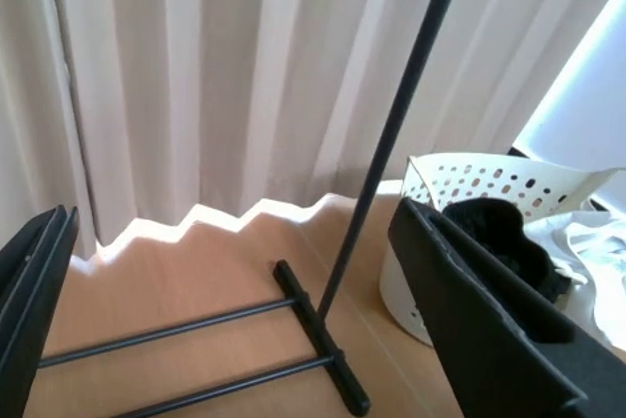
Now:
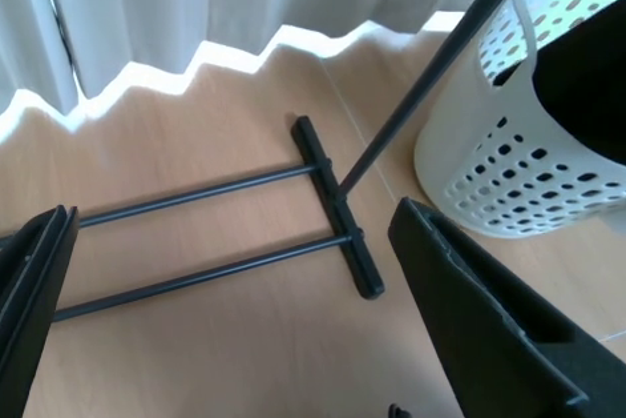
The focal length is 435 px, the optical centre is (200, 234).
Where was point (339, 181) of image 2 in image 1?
[316, 308]
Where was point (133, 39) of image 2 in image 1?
[138, 200]
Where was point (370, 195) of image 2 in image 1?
[348, 327]
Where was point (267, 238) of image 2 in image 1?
[258, 362]
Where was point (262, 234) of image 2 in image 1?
[253, 359]
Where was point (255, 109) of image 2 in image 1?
[242, 257]
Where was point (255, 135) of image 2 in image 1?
[243, 277]
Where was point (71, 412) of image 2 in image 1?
out of view
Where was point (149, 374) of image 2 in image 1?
out of view
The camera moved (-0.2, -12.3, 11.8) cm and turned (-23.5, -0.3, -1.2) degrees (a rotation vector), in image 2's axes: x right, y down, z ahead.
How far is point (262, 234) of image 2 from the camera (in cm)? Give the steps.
Same point in image 1: (253, 359)
Lens distortion: small
With the camera's turn undone = (253, 359) rotated by (23.5, 0.3, 1.2) degrees = (253, 178)
Shift in y = 178 − 234 = -56 px
Pixels from centre = 178 − 234 = -56 px
Depth = (focal length × move down − pixels from centre × move ahead) / shift = (435 × (-12.3) − (-56) × 11.8) / (-56) = (-5350.5 − (-660.8)) / (-56) = -4689.7 / (-56) = 83.7 cm
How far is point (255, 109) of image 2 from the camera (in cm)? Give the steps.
Same point in image 1: (242, 257)
Lens distortion: small
With the camera's turn undone = (242, 257) rotated by (23.5, 0.3, 1.2) degrees = (249, 73)
Shift in y = 73 − 109 = -36 px
Pixels from centre = 73 − 234 = -161 px
Depth = (focal length × move down − pixels from centre × move ahead) / shift = (435 × (-12.3) − (-161) × 11.8) / (-36) = (-5350.5 − (-1899.8)) / (-36) = -3450.7 / (-36) = 95.9 cm
